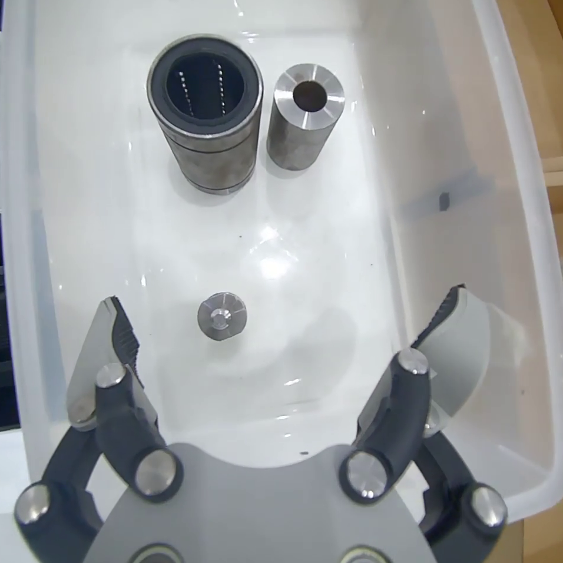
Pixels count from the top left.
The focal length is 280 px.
A gripper closing on the slimmer steel sleeve needs an opening of about 3.6 cm.
The longest measurement of the slimmer steel sleeve is around 6.0 cm.
The distance between the lens and the slimmer steel sleeve is 14.5 cm.
The small metal stud is at a depth of 14.1 cm.
